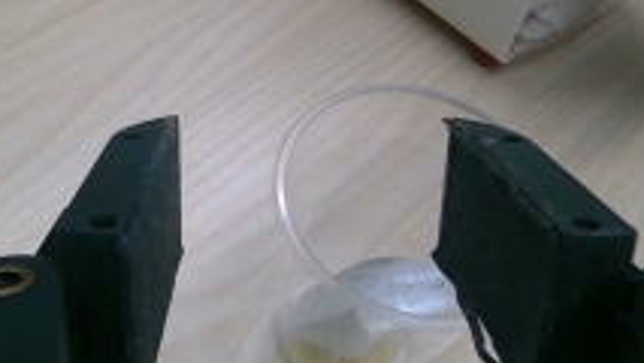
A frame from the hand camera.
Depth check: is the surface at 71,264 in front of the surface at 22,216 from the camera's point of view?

Yep

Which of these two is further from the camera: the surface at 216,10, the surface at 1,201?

surface at 216,10

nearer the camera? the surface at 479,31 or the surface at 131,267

surface at 131,267

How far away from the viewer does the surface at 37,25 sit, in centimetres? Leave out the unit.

30.7

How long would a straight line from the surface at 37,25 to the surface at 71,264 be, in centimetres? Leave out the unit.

27.2

